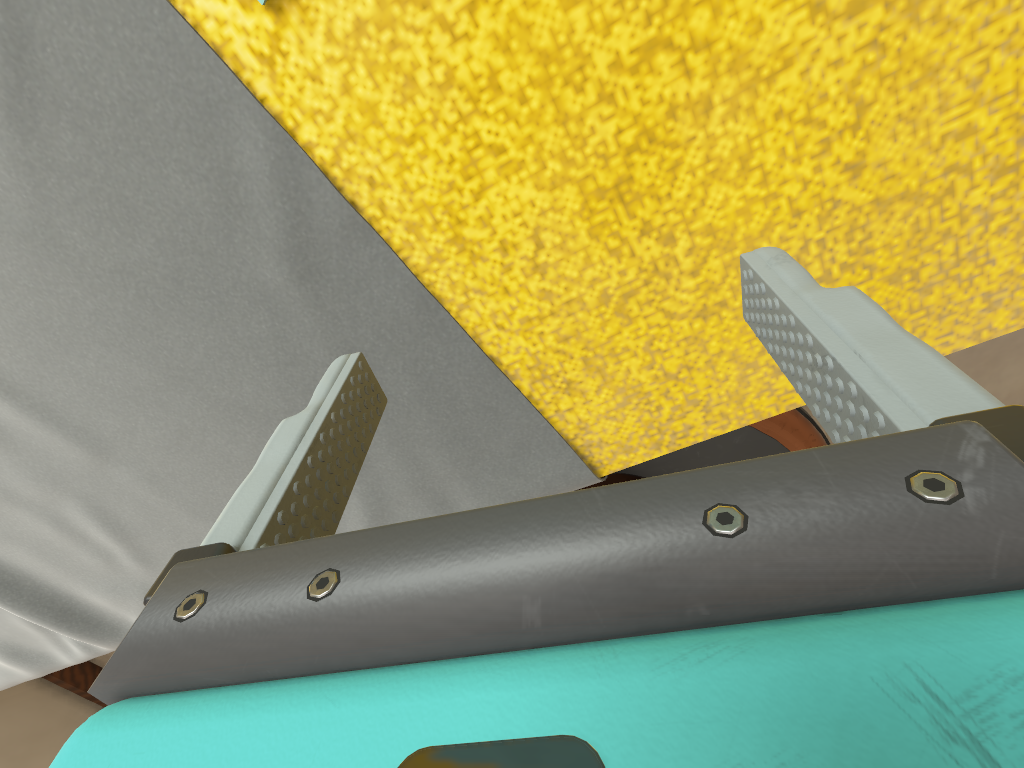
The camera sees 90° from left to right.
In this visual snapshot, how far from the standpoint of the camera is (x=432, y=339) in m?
0.25

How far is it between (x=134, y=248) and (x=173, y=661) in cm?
23.0

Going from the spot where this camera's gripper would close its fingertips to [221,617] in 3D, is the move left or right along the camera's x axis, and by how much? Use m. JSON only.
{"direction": "left", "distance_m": 0.048}

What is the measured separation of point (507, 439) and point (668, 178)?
6.09 inches

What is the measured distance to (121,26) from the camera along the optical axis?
0.18 metres

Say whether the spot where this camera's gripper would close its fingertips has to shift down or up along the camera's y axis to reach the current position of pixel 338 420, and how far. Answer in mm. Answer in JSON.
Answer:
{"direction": "down", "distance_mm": 24}

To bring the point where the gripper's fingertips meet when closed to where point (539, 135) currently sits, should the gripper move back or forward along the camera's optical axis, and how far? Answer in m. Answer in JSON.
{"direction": "forward", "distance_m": 0.047}

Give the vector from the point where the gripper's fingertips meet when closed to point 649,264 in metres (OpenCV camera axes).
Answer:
(0.051, -0.039, 0.076)

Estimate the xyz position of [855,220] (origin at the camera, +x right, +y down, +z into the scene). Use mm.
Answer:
(144, -68, 214)

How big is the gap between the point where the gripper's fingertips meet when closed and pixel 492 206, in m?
0.09

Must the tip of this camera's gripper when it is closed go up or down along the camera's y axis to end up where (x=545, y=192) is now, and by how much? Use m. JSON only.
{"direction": "up", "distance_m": 0.065}

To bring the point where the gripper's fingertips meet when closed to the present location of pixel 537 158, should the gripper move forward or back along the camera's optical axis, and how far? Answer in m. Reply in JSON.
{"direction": "forward", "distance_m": 0.052}

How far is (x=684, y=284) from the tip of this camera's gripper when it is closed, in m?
0.11

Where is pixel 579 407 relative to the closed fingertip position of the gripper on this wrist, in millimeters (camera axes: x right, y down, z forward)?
(26, 27, 122)

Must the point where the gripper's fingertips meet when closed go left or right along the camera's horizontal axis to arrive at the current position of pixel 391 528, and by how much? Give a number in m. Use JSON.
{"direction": "left", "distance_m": 0.027}

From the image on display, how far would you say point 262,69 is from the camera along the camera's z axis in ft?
0.62

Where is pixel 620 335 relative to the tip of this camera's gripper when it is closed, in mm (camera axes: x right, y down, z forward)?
(43, -9, 97)

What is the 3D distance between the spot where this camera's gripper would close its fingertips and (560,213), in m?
0.09

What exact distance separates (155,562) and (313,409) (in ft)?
1.08

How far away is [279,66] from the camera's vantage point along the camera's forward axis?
0.19 meters
